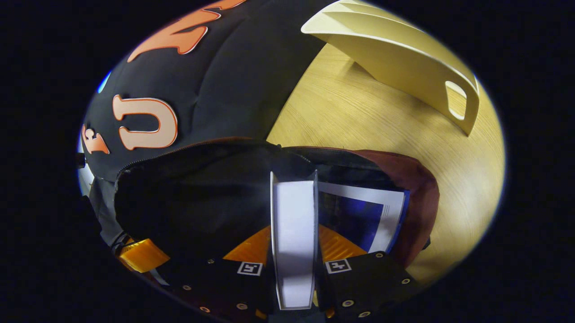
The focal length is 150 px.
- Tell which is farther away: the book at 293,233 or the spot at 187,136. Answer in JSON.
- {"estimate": "spot at 187,136"}
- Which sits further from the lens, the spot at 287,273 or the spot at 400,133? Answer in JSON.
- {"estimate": "spot at 400,133"}
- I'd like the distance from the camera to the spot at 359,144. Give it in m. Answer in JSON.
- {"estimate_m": 0.254}
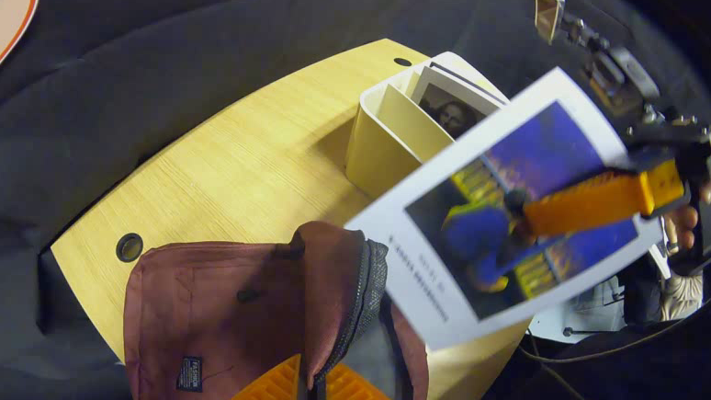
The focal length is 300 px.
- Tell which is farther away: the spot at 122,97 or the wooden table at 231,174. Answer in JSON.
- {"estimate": "wooden table at 231,174"}
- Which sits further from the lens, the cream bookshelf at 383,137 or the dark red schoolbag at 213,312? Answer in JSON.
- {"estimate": "cream bookshelf"}
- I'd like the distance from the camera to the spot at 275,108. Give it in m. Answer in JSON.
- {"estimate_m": 0.585}
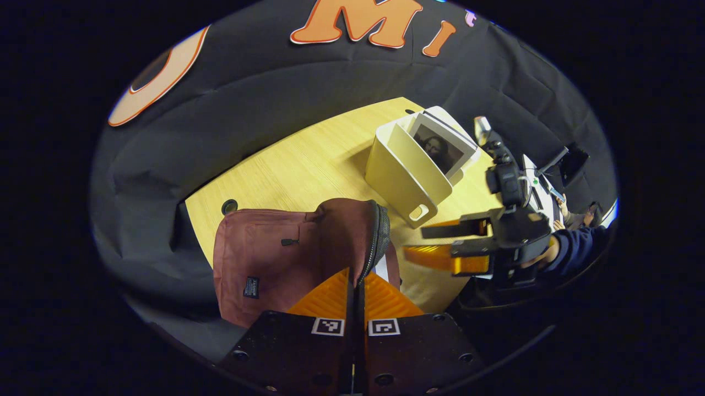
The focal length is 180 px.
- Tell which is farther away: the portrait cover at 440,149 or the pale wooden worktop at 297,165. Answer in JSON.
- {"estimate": "pale wooden worktop"}
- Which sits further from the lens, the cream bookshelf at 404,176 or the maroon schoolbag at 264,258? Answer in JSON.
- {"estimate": "cream bookshelf"}
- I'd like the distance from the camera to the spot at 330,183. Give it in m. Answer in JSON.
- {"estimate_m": 0.480}
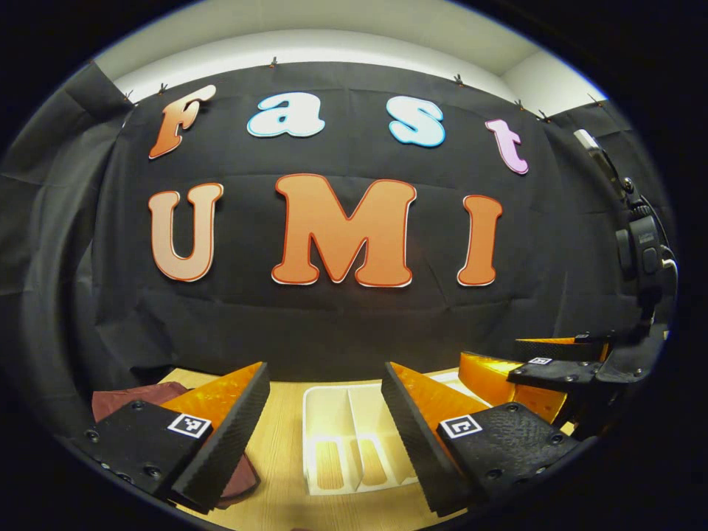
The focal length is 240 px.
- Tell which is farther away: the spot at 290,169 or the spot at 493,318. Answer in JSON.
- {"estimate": "spot at 493,318"}
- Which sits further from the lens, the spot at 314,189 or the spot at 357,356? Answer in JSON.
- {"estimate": "spot at 357,356"}
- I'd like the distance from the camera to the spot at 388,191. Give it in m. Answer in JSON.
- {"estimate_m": 0.512}
